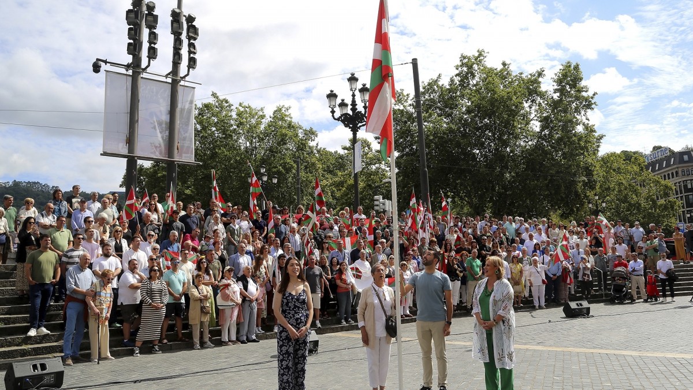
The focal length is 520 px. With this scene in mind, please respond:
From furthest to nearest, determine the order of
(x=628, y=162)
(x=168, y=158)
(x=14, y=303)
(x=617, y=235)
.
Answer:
(x=628, y=162)
(x=617, y=235)
(x=168, y=158)
(x=14, y=303)

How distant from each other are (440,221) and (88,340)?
14166mm

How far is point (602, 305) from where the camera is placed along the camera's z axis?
773 inches

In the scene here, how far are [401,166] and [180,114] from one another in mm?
19335

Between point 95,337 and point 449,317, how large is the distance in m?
7.38

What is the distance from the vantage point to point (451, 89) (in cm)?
3781

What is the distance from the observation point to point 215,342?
1288cm

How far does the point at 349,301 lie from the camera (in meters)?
15.2

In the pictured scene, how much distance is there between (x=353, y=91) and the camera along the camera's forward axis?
58.7ft

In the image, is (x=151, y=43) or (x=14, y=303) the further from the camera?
(x=151, y=43)

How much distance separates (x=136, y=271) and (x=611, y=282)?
62.5ft

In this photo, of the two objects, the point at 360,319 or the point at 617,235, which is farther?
the point at 617,235

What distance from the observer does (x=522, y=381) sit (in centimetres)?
764

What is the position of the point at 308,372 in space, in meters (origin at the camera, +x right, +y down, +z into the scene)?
(-0.65, 3.01, 8.84)

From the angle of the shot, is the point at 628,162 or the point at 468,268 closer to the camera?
the point at 468,268

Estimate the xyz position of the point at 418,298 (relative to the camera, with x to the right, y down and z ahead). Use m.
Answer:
(1.04, 1.49, 7.53)

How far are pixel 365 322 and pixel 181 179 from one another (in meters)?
43.8

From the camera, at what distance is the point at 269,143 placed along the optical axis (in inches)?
2000

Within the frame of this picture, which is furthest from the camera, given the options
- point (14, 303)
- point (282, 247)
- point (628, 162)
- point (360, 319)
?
point (628, 162)

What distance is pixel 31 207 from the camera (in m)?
13.3

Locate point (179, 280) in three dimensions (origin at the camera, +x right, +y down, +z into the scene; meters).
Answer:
(-3.96, 2.03, 12.39)

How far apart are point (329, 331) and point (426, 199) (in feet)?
22.1

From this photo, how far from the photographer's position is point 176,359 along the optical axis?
1066cm
